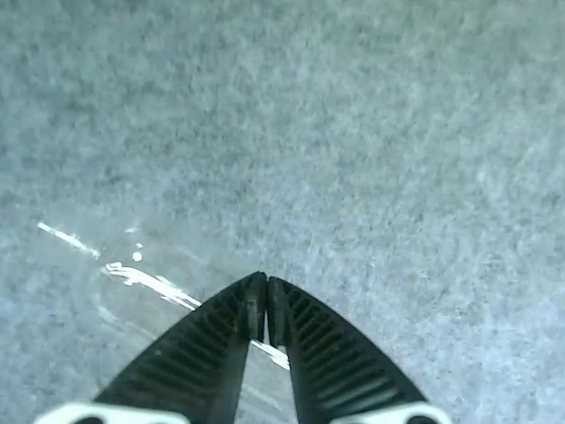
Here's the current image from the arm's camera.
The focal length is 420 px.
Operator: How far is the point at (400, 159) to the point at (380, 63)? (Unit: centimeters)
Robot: Approximately 3.4 centimeters.
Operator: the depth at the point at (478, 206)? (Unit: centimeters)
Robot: It's roughly 14.9 centimeters from the lens.
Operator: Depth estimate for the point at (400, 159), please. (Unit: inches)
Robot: About 5.8 inches.
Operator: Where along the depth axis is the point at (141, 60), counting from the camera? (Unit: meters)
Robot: The point at (141, 60) sits about 0.146 meters away.
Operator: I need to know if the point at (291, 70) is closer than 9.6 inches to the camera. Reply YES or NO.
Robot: YES
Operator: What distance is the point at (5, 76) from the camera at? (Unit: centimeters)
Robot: About 14.9 centimeters.
